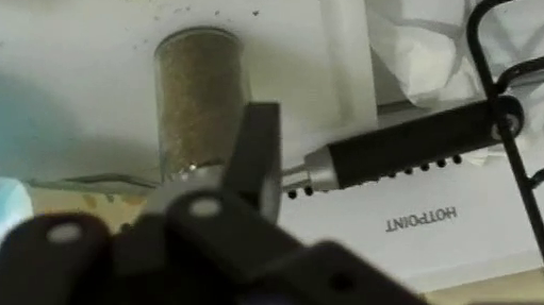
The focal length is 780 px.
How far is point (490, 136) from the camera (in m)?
0.457
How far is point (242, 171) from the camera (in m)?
0.128
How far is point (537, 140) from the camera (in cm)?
48.2
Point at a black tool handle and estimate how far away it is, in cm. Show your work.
Position in the image: (402, 148)
Opposite edges: (334, 169), (493, 123)
Apparent size = √((493 - 334)² + (169 - 123)²) = 166 px
True size ≈ 9.6 cm
Depth = focal length · true size / apparent size = 780 · 9.6 / 166 = 45.1 cm
